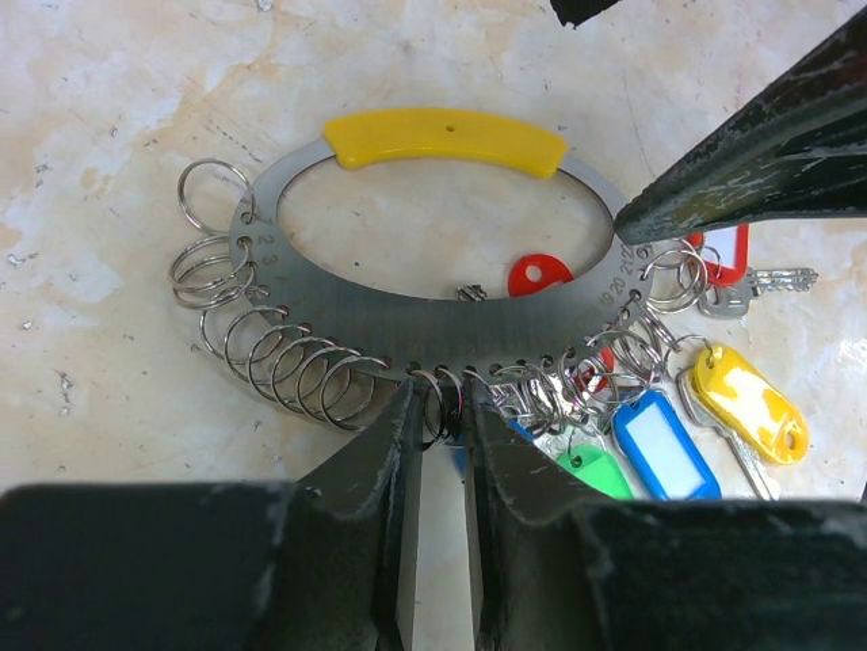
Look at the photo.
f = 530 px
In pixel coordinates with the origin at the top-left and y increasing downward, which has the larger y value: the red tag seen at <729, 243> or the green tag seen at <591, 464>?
the green tag
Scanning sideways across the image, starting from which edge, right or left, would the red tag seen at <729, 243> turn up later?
left
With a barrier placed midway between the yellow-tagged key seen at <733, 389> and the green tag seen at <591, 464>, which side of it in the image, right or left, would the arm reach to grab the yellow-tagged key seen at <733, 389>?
right
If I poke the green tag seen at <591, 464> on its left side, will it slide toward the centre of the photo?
no
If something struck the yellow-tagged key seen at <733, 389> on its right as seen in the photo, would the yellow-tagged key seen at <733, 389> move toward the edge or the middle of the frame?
the middle
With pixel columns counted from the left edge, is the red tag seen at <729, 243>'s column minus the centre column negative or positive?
positive
